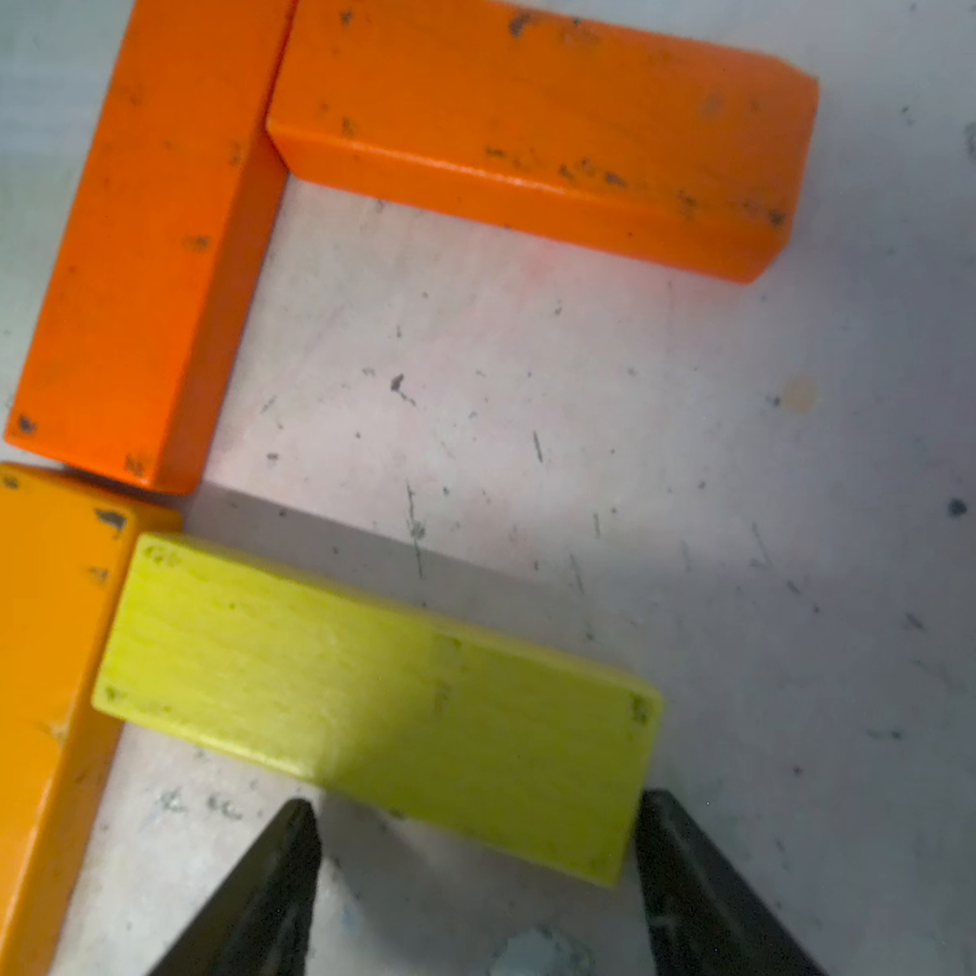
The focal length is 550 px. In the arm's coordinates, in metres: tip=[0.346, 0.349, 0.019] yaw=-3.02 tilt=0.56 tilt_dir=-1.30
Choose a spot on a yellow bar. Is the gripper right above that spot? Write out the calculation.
Yellow bar: pixel (376, 700)
Where the gripper would land: (466, 818)
Offset right in the picture ≈ -0.014 m
Offset up in the picture ≈ 0.020 m
Picture right, in the arm's axes = (cos(yaw), sin(yaw)) = (cos(-3.02), sin(-3.02)) = (-0.993, -0.121)
Picture up, in the arm's axes = (-sin(yaw), cos(yaw)) = (0.121, -0.993)
Move = offset right × picture right + offset up × picture up = -0.014 × (-0.993, -0.121) + 0.020 × (0.121, -0.993) = (0.016, -0.018) m
Goal = tip + move = (0.346, 0.349) + (0.016, -0.018) = (0.362, 0.331) m
Length of the move = √(0.016² + (-0.018)²) = 0.024 m
Lined up (within 0.02 m)? 0.024 ≥ 0.02, so no
